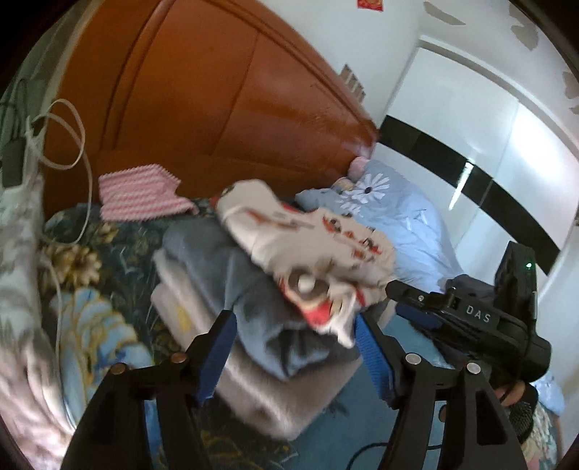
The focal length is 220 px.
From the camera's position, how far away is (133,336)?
18.5cm

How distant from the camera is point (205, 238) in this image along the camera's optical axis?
0.179 metres

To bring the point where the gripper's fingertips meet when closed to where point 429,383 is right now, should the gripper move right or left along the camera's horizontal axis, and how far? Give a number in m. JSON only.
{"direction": "right", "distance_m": 0.048}

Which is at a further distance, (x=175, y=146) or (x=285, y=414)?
(x=175, y=146)

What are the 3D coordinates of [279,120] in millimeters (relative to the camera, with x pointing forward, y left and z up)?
(600, 39, 416)

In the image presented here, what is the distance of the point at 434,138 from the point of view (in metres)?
1.377

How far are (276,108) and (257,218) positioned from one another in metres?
0.562

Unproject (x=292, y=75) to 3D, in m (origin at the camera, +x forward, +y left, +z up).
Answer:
(0.528, -0.001, 0.556)

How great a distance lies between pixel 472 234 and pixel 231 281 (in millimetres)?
1958

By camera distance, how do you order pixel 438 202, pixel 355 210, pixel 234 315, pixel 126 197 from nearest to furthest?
pixel 234 315
pixel 126 197
pixel 355 210
pixel 438 202

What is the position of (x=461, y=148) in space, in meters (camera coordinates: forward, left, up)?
(1.265, -1.382, 0.864)

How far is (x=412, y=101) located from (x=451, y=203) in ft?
3.102

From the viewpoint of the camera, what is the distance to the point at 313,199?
0.761m

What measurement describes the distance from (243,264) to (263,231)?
28mm

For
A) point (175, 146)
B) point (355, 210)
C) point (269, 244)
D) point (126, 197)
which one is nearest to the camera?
point (269, 244)

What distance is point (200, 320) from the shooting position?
14.9 centimetres

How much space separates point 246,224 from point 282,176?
0.678 m

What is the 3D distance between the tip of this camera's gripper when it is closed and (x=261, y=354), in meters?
0.032

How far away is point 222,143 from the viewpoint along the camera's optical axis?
1.647 feet

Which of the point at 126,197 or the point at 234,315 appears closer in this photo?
the point at 234,315

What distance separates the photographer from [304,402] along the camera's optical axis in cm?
12.8

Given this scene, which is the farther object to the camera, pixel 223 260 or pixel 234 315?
pixel 223 260

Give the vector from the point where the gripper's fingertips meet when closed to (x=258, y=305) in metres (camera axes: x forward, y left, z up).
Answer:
(0.000, 0.020, 0.004)

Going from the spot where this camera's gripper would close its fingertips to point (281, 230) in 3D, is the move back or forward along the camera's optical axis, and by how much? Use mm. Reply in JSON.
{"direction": "forward", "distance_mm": 24}

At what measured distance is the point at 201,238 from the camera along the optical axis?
17.9cm

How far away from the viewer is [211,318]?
5.84 inches

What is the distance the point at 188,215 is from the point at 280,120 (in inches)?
16.26
